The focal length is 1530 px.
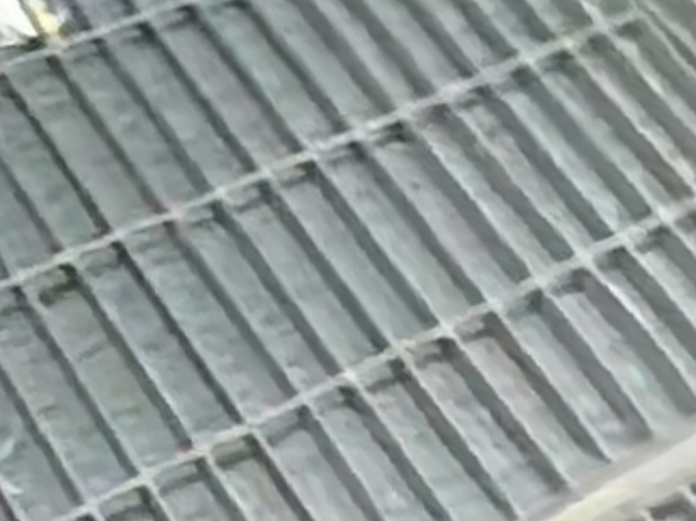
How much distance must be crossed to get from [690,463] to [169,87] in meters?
0.52

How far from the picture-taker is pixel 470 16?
1354 mm

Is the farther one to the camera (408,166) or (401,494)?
(408,166)

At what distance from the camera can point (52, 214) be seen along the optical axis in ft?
3.91

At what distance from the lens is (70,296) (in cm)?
112.8

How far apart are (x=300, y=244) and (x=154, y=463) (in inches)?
9.17

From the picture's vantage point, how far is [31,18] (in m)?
1.26

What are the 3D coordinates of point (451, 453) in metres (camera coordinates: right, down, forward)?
(0.076, 0.142, 1.129)

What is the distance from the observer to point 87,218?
1193 mm

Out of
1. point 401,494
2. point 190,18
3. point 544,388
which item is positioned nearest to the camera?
point 401,494

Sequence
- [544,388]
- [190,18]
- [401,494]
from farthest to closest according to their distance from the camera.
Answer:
[190,18], [544,388], [401,494]

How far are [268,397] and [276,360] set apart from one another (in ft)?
0.10

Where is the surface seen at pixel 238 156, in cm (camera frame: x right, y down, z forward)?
(-9.1, -8.5, 125.7)

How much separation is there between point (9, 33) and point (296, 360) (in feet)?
1.23

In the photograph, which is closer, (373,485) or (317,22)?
(373,485)

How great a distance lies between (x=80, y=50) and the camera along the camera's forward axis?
1264 mm

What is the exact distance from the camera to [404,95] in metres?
1.29

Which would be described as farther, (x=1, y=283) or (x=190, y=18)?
(x=190, y=18)

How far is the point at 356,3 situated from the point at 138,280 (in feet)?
1.14

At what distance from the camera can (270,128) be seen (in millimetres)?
1272

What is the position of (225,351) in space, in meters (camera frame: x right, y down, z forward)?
(-0.093, 0.069, 1.145)

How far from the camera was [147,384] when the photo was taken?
110.9 centimetres

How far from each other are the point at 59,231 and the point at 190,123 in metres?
0.15
